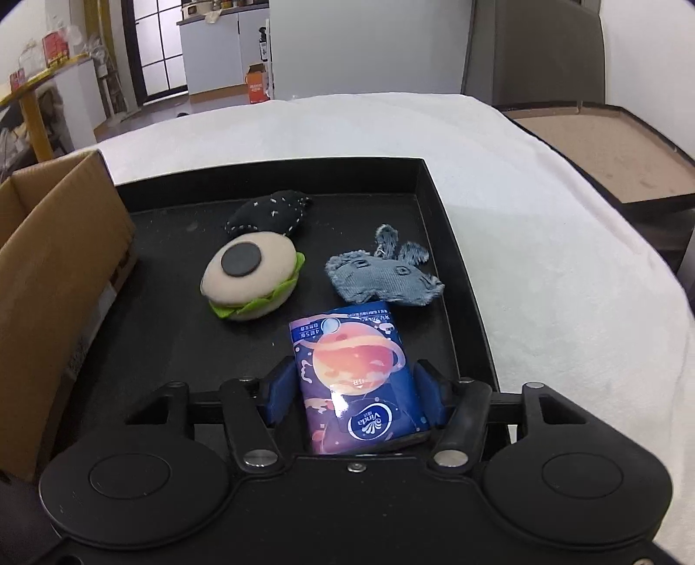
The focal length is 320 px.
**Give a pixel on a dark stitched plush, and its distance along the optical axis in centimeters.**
269,213, 20.7 cm

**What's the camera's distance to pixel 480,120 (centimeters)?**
The depth is 40.4 cm.

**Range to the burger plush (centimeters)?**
That's 16.0 cm.

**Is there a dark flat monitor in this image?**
No.

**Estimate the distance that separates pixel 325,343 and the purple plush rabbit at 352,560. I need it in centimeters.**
This photo doesn't show any purple plush rabbit.

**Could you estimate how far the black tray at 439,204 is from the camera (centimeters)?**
Its depth is about 19.4 cm.

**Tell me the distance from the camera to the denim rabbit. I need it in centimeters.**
Approximately 16.6 cm.

